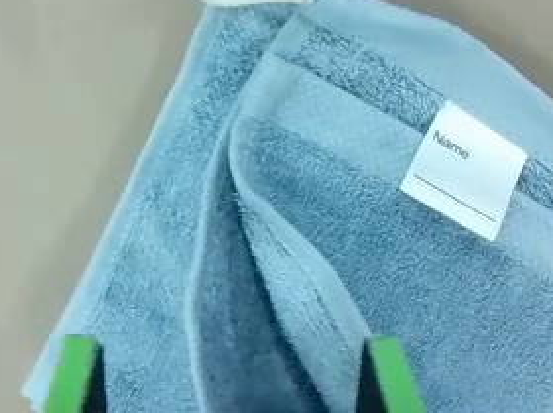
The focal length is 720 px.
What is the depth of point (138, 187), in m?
0.220
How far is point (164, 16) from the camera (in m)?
0.215
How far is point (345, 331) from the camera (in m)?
0.200
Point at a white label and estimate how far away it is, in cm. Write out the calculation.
Location: (463, 170)
Endpoints: (443, 215), (491, 129)
Size in the image = √((491 - 443)² + (215 - 129)²) = 98 px
Actual size ≈ 2.8 cm
Distance = focal length × actual size / size in the image = 720 × 2.8 / 98 = 20.6 cm
